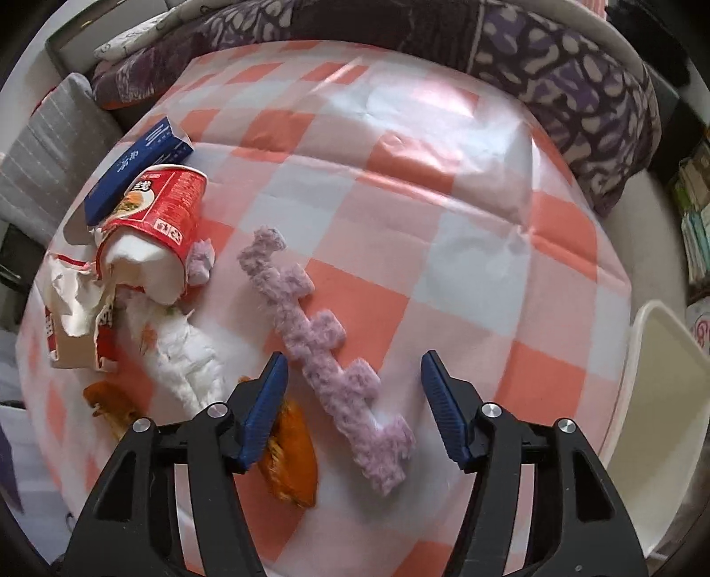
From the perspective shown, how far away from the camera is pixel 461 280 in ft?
0.437

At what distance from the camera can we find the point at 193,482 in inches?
1.76

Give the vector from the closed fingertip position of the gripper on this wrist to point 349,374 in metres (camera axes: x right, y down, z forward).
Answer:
(-0.004, 0.001, -0.011)

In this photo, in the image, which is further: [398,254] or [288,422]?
[398,254]

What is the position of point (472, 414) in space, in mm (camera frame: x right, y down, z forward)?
(38, 40, 76)

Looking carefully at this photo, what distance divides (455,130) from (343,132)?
0.277 feet

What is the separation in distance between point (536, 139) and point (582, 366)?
0.634 ft

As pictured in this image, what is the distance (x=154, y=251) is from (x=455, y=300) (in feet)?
0.480

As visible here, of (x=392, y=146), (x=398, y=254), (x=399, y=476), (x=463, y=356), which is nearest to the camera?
(x=399, y=476)

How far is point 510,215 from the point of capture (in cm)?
14.4

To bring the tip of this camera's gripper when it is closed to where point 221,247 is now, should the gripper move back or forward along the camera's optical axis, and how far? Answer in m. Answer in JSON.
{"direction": "forward", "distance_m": 0.025}

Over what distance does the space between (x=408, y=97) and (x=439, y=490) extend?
0.903ft

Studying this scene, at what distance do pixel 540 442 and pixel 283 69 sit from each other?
372mm

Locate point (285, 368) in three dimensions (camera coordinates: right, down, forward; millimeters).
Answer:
(-30, 33, 112)

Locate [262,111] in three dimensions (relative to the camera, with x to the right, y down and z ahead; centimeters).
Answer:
(-8.3, -15.9, 19.5)

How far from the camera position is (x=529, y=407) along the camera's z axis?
4.22 inches

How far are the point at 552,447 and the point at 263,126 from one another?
263 mm

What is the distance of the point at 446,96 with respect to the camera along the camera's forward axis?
192 millimetres

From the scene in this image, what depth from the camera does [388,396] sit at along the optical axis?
11.8 cm

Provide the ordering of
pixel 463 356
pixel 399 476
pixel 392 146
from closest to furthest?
pixel 399 476 < pixel 463 356 < pixel 392 146

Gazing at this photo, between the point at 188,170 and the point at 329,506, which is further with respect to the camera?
the point at 188,170

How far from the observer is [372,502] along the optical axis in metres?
0.101

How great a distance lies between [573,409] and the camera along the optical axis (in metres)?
0.102

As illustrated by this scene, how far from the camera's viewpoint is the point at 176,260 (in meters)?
0.111

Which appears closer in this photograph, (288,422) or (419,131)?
(288,422)

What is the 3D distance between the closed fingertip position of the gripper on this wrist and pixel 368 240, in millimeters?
66

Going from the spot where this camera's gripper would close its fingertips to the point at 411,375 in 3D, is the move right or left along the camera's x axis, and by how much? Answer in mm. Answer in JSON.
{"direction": "right", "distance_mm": 25}
